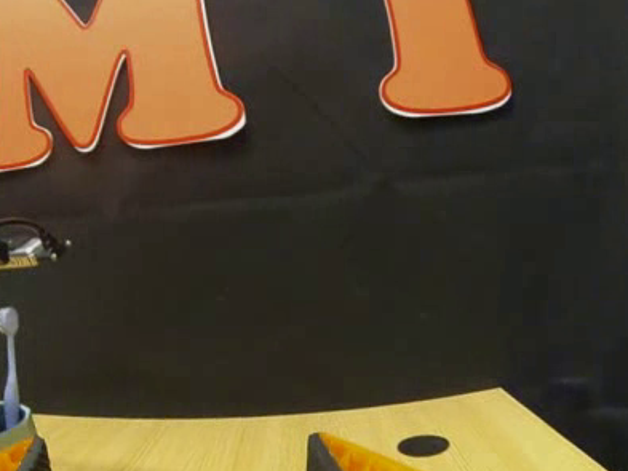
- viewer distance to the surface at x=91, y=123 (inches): 21.3
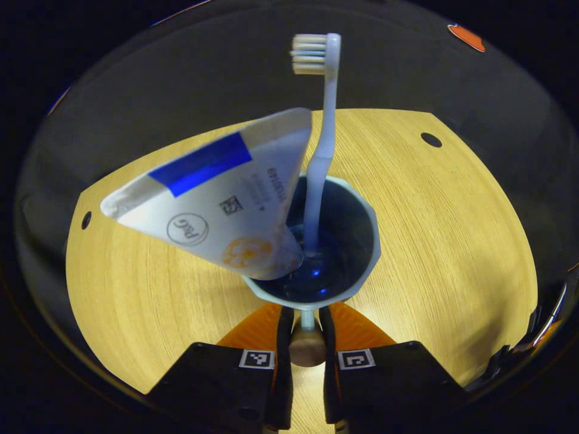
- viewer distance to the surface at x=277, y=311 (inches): 4.2
